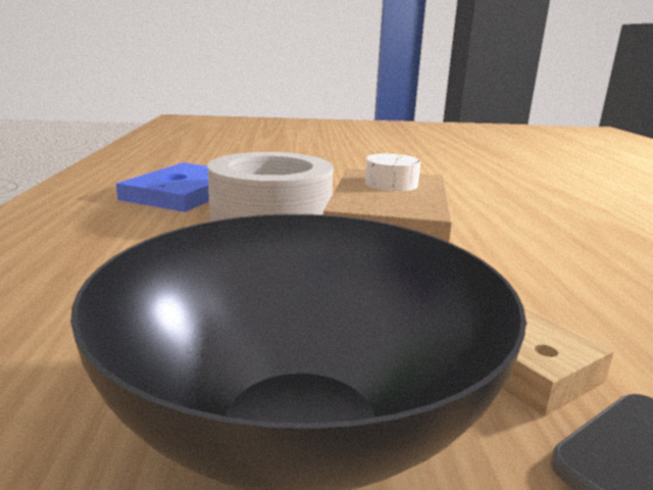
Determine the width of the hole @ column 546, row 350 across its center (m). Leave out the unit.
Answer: 0.011
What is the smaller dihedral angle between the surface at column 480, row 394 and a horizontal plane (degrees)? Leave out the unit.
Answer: 84
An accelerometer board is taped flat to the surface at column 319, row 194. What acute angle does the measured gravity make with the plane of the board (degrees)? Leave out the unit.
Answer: 0
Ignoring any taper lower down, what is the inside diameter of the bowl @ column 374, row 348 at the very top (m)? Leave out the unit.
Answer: 0.157
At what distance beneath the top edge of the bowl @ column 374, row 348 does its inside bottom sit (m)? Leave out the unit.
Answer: 0.066
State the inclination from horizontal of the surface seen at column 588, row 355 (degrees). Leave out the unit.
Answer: 1
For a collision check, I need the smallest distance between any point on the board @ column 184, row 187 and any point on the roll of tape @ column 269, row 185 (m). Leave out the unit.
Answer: 0.019
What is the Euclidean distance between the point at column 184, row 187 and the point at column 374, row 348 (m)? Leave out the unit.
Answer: 0.313
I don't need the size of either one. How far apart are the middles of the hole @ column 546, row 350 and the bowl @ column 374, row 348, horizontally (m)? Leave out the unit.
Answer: 0.122
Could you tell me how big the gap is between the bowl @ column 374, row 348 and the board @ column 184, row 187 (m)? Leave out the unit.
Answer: 0.230
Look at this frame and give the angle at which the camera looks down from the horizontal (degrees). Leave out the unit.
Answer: 22
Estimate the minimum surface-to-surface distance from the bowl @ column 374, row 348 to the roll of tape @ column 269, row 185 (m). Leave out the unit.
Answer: 0.148
